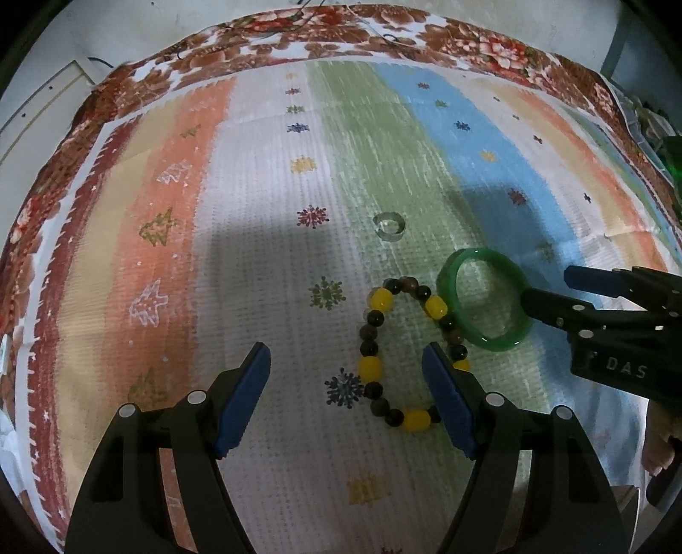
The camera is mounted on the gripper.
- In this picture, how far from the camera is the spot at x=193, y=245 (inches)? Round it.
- Approx. 7 inches
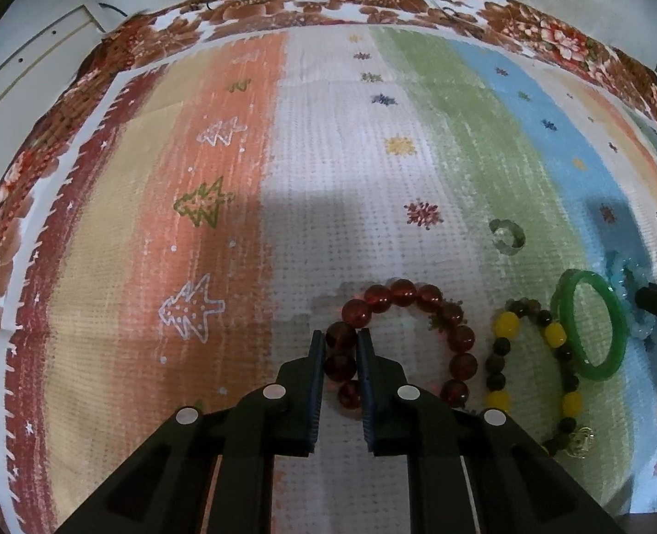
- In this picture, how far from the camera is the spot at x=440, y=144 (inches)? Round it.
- Approx. 7 inches
